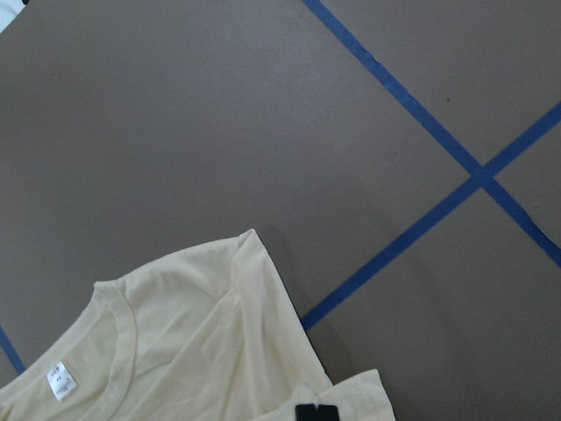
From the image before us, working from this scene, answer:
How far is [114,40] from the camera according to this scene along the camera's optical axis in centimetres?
37.1

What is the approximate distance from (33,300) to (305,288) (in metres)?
0.25

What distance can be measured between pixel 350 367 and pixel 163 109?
0.854 feet

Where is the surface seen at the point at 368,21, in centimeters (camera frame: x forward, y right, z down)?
(31.9, 6.8, -14.8)

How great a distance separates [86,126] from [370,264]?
278 millimetres

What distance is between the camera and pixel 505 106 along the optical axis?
0.29 m

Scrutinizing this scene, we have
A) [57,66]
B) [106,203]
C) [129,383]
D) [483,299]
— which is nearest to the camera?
[483,299]

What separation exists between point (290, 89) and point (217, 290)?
0.17m

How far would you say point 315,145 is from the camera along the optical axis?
31.8 cm

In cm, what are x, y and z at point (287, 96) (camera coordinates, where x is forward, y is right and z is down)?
(32.8, 0.4, -9.2)

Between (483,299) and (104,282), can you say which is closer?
(483,299)

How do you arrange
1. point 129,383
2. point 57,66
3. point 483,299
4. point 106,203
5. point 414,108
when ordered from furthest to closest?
point 57,66
point 106,203
point 129,383
point 414,108
point 483,299

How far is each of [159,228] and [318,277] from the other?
0.14m

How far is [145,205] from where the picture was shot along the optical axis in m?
0.35

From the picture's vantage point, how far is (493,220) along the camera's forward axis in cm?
28.3

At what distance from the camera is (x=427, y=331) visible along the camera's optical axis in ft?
0.94

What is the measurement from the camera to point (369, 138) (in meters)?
0.31

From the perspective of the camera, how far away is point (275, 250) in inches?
12.52

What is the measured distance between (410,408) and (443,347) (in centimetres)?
4.9

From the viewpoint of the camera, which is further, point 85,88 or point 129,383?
point 85,88

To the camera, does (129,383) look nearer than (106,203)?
Yes

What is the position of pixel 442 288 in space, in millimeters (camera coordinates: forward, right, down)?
(286, 113, 56)

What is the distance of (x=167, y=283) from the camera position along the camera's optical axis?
33.1 cm
